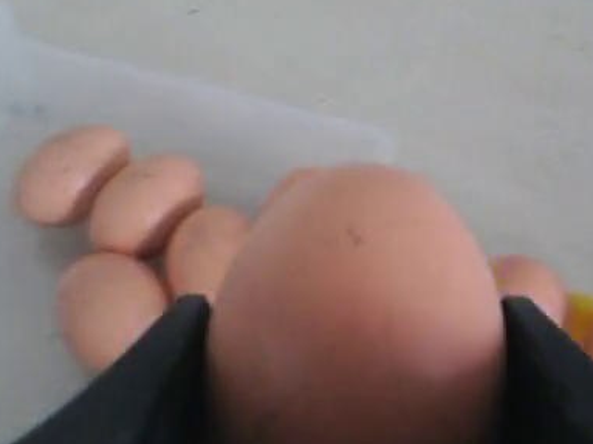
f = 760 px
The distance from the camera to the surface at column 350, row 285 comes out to 0.096m.
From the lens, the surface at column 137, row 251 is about 0.344m away.
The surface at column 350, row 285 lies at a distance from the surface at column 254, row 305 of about 0.013m.
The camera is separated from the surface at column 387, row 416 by 0.092m.
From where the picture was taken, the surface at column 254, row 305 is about 0.099m away.
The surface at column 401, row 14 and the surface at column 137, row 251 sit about 0.243m from each other.
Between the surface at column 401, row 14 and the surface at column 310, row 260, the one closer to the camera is the surface at column 310, row 260.
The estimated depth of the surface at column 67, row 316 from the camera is 0.321m.
